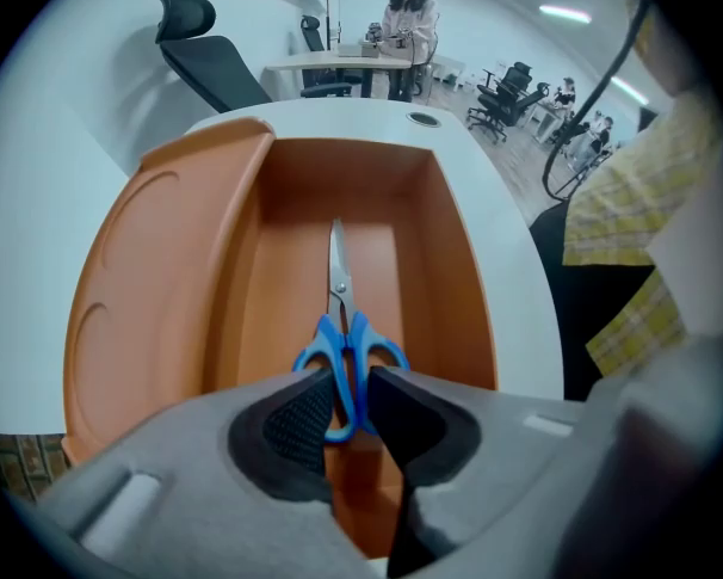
Q: What's the depth of the box floor at column 390, row 254 in this frame? No need to be exact.
A: approx. 13 centimetres
Q: Range to the blue-handled scissors at column 339, row 293? No need to be exact.
A: approx. 12 centimetres
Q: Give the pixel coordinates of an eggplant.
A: can't see any eggplant
Q: Report the depth value at the surface at column 229, row 154. No need to be exact.
A: approx. 8 centimetres
Q: Give me the range from the camera to the surface at column 343, row 449. No need to be exact.
A: approx. 11 centimetres
